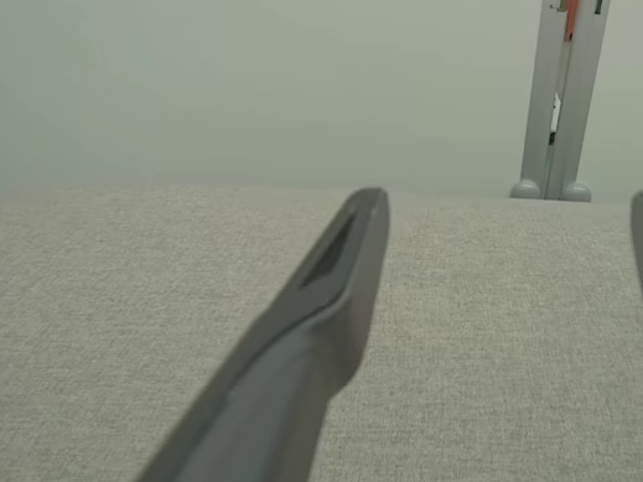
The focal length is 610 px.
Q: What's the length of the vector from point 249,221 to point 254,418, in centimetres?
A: Approximately 37.0 centimetres
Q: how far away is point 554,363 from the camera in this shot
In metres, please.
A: Approximately 0.291 metres
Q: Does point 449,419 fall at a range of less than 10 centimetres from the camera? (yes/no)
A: No
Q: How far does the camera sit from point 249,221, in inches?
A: Approximately 17.3 inches
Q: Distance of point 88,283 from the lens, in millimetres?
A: Approximately 386 millimetres
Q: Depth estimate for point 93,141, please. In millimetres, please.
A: Approximately 836 millimetres
